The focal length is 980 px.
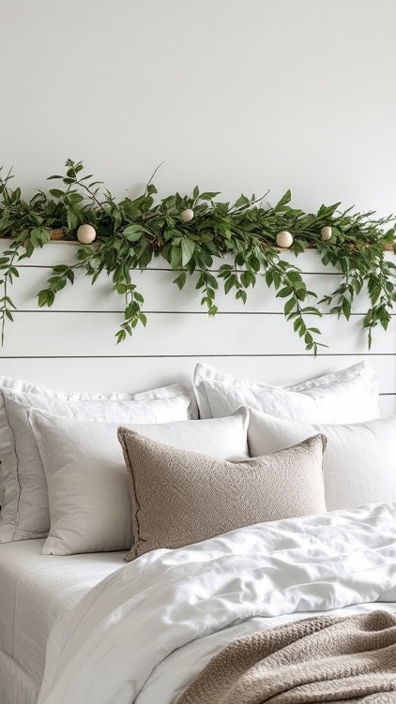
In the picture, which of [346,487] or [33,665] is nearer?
[33,665]

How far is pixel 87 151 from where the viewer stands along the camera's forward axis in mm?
3389

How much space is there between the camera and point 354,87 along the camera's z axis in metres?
3.81

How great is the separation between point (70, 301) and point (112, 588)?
1.34 meters

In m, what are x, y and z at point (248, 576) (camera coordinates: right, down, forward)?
(0.11, 0.47, 2.07)

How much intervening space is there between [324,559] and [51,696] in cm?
67

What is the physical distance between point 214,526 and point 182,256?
42.9 inches

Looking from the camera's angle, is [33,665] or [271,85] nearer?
[33,665]

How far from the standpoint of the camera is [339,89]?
379 cm

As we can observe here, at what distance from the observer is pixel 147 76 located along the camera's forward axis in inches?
137

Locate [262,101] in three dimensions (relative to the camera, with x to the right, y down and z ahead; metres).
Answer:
(0.24, -0.93, 3.66)

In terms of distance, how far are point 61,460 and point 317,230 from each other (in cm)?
136

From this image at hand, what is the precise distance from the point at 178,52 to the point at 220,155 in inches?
15.4

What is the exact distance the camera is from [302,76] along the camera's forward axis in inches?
147

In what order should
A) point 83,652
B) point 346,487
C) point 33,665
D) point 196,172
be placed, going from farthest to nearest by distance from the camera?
point 196,172 > point 346,487 > point 33,665 > point 83,652

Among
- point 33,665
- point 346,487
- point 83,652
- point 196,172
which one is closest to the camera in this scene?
point 83,652

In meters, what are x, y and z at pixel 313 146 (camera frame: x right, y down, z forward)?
(0.44, -0.78, 3.74)

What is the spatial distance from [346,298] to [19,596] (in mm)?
1762

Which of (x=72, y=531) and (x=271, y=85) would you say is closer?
(x=72, y=531)

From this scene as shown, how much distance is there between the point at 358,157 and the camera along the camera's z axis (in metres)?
3.82

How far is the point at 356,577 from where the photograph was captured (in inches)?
82.6

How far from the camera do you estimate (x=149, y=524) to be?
2603 millimetres

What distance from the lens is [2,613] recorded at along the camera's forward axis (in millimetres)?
2648
